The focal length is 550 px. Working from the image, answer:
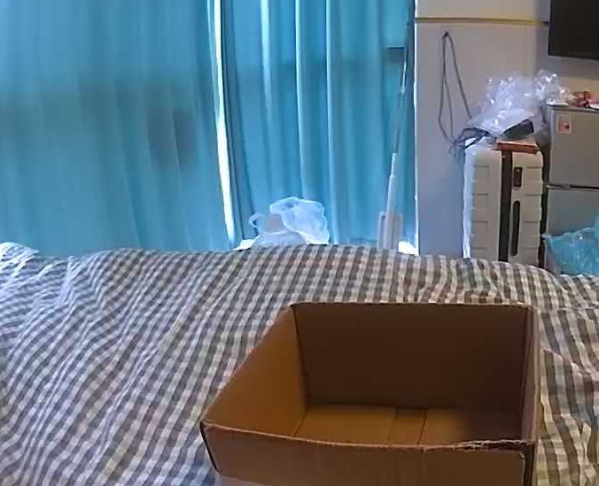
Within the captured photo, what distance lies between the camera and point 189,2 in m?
2.203

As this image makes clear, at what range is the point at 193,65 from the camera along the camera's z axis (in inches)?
90.87

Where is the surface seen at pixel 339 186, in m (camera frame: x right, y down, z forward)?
(0.180, -0.262, 2.535)

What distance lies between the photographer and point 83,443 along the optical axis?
49.2 centimetres

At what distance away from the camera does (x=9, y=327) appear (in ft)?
2.249

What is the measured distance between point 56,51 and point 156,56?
0.568 meters

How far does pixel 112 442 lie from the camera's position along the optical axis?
1.592 feet

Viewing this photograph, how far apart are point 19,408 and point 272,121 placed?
2.106 metres

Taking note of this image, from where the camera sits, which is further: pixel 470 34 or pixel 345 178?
pixel 345 178

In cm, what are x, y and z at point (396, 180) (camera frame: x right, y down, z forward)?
(42.8, -28.8, 245.1)

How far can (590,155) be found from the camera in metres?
1.777

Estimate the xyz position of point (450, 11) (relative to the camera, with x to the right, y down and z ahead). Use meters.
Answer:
(0.564, -0.995, 2.109)

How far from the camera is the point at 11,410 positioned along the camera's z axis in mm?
549

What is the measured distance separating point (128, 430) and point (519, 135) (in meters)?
1.761

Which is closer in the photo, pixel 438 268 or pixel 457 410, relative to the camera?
pixel 457 410

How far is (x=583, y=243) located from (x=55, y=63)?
176.4 cm

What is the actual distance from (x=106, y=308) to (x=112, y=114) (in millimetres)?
1247

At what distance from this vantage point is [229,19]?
7.861 ft

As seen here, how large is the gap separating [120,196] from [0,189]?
56.7 centimetres

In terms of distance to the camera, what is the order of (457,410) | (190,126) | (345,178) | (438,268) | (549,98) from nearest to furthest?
(457,410), (438,268), (549,98), (190,126), (345,178)

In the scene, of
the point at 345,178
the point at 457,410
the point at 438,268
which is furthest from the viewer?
the point at 345,178

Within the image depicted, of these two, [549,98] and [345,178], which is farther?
[345,178]

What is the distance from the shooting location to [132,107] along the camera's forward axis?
1.903m
